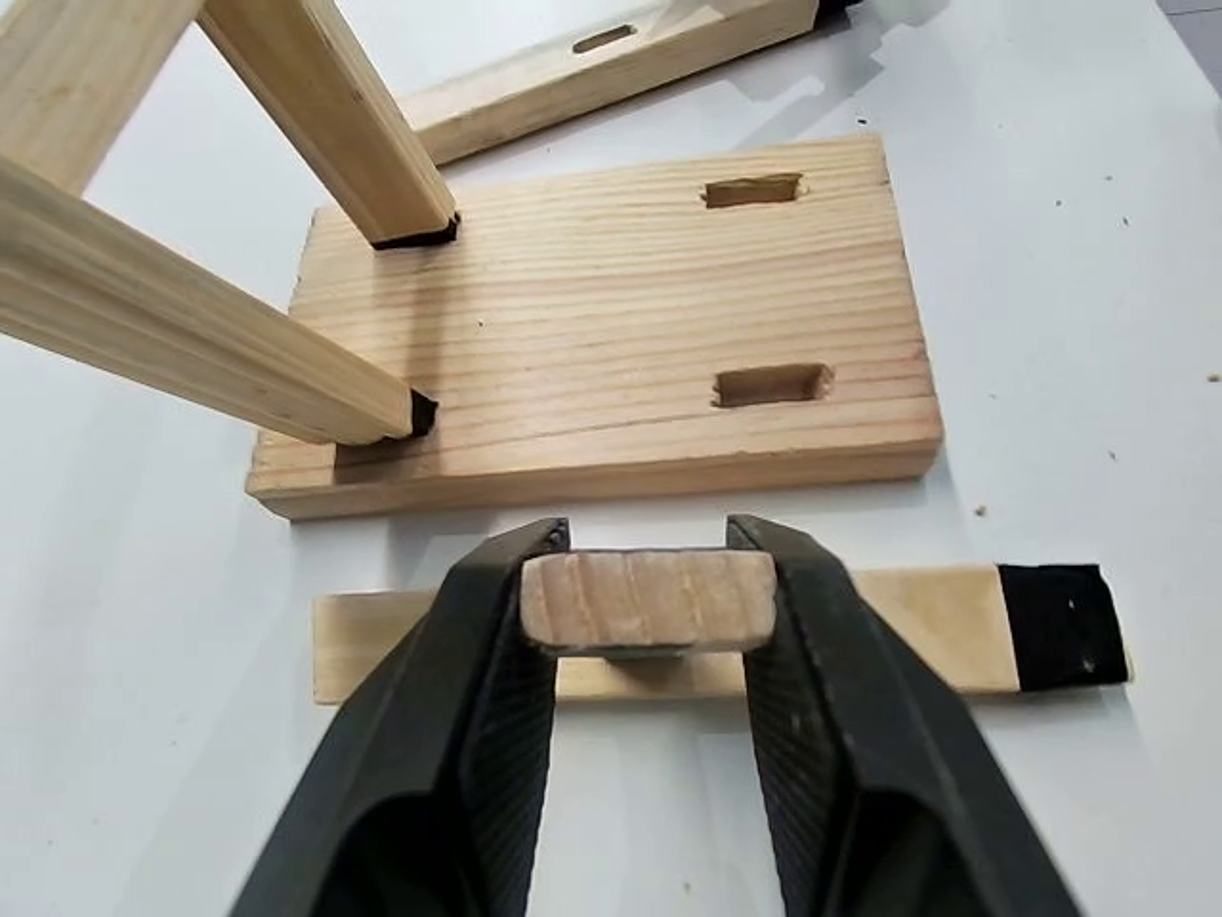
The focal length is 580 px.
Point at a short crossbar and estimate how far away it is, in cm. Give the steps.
Location: (650, 598)
Opposite edges: (520, 604), (774, 601)
Apparent span = √((774 − 520)² + (604 − 601)²) = 254 px
True span ≈ 3.2 cm
Depth = focal length × true span / apparent span = 580 × 3.2 / 254 = 7.3 cm
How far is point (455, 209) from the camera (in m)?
0.229
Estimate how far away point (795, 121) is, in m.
0.257
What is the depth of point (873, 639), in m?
0.065
